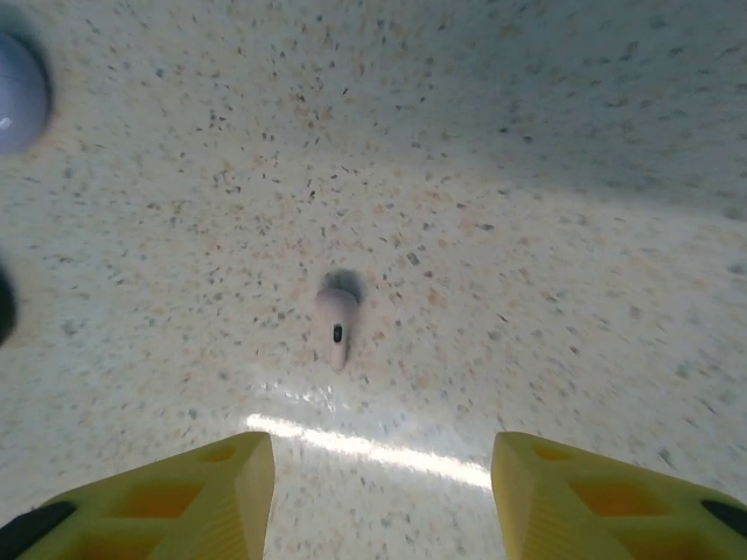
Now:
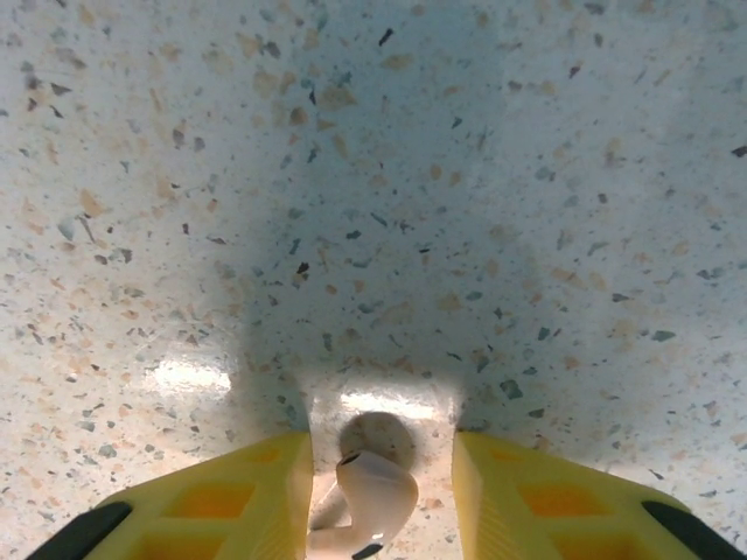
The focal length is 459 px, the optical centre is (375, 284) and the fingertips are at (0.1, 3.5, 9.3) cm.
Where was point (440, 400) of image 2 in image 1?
[377, 264]
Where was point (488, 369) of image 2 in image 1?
[400, 246]
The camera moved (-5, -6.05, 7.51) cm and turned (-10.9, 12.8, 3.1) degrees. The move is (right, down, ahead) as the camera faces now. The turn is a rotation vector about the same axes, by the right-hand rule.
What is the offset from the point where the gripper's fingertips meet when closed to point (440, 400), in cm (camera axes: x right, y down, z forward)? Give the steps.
In image 1: (377, 264)
Lens distortion: small
Without the rotation = (377, 264) rotated by (10.9, -12.8, -3.1) degrees = (268, 176)
Parallax in y = 176 - 400 = -224 px
Pixels from centre = 176 - 284 = -108 px
Depth = (focal length * move down - pixels from centre * move ahead) / parallax = (459 * (-6.05) - (-108) * 7.51) / (-224) = (-2776.95 - (-811.08)) / (-224) = -1965.87 / (-224) = 8.8 cm
Right of the camera = (x - centre x) * depth / focal length = (440 - 375) * 8.8 / 459 = 1.2 cm
Down from the camera = (y - centre y) * depth / focal length = (400 - 284) * 8.8 / 459 = 2.2 cm
From the fingertips = (right, down, depth) - fingertips = (1.2, 2.2, 8.8) - (0.1, 3.5, 9.3) = (1.1, -1.3, -0.5) cm
Would closing now pinch that exact spot? maybe
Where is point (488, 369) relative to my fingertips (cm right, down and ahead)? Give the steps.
In image 1: (400, 246)
Lens distortion: small
Without the rotation = (400, 246) rotated by (10.9, -12.8, -3.1) degrees = (291, 156)
Parallax in y = 156 - 369 = -213 px
Pixels from centre = 156 - 284 = -128 px
Depth = (focal length * move down - pixels from centre * move ahead) / parallax = (459 * (-6.05) - (-128) * 7.51) / (-213) = (-2776.95 - (-961.28)) / (-213) = -1815.67 / (-213) = 8.5 cm
Right of the camera = (x - centre x) * depth / focal length = (488 - 375) * 8.5 / 459 = 2.1 cm
Down from the camera = (y - centre y) * depth / focal length = (369 - 284) * 8.5 / 459 = 1.6 cm
From the fingertips = (right, down, depth) - fingertips = (2.1, 1.6, 8.5) - (0.1, 3.5, 9.3) = (2.0, -1.9, -0.8) cm
Would closing now pinch that exact spot? no
